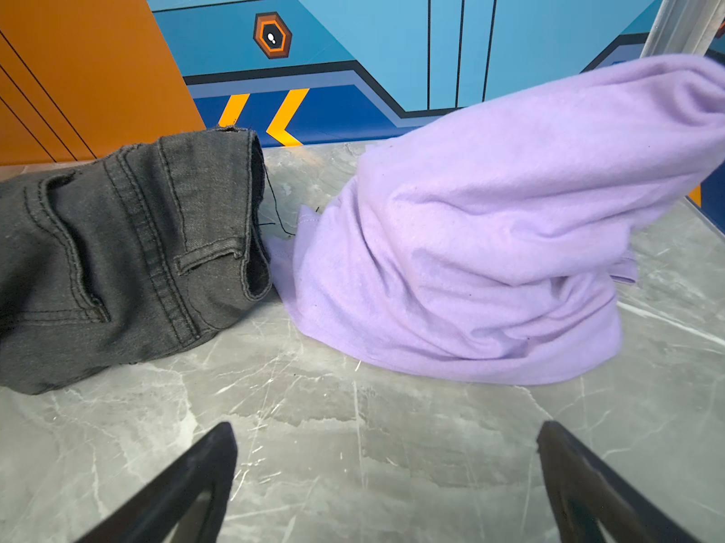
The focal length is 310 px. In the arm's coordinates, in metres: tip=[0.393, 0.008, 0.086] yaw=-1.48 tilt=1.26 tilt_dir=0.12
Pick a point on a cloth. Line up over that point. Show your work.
Cloth: pixel (447, 274)
Spot straight below the gripper: (398, 493)
Gap right in the image ≈ 0.035 m
Gap up in the image ≈ 0.092 m
Image right, in the arm's axes = (cos(yaw), sin(yaw)) = (cos(-1.48), sin(-1.48)) = (0.091, -0.996)
Image up, in the arm's axes = (-sin(yaw), cos(yaw)) = (0.996, 0.091)
Move = gap right × image right + gap up × image up = 0.035 × (0.091, -0.996) + 0.092 × (0.996, 0.091) = (0.095, -0.026) m
New position = tip + move = (0.393, 0.008) + (0.095, -0.026) = (0.488, -0.018) m
Distance to move = √(0.095² + (-0.026)²) = 0.098 m
Lined up already (within 0.02 m)? 0.098 ≥ 0.02, so no
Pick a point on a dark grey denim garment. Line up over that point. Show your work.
Dark grey denim garment: pixel (114, 257)
Spot straight below the gripper: (398, 493)
Gap right in the image ≈ -0.159 m
Gap up in the image ≈ 0.098 m
Image right, in the arm's axes = (cos(yaw), sin(yaw)) = (cos(-1.48), sin(-1.48)) = (0.091, -0.996)
Image up, in the arm's axes = (-sin(yaw), cos(yaw)) = (0.996, 0.091)
Move = gap right × image right + gap up × image up = -0.159 × (0.091, -0.996) + 0.098 × (0.996, 0.091) = (0.083, 0.167) m
New position = tip + move = (0.393, 0.008) + (0.083, 0.167) = (0.476, 0.175) m
Distance to move = √(0.083² + 0.167²) = 0.186 m
Lined up already (within 0.02 m)? 0.186 ≥ 0.02, so no
